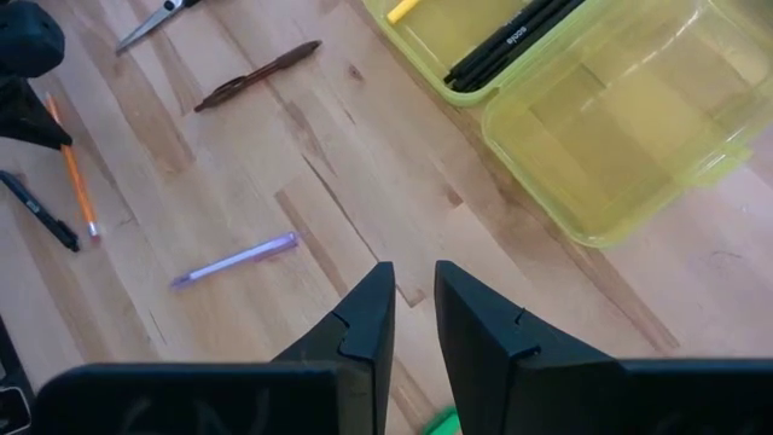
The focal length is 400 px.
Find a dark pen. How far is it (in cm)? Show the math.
Pixel: (302, 52)
Edges: (195, 108), (321, 41)
Apparent size = √((321 - 195)² + (108 - 41)²) = 143 px
Real size ≈ 14.1 cm
Distance = focal length × real size / apparent size = 400 × 14.1 / 143 = 39.4 cm
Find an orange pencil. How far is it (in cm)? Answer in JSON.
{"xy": [76, 179], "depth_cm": 40.9}
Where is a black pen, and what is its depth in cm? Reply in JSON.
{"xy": [57, 227], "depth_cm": 40.1}
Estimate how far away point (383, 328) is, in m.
0.069
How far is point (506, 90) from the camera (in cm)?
30.8
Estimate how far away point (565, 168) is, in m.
0.309
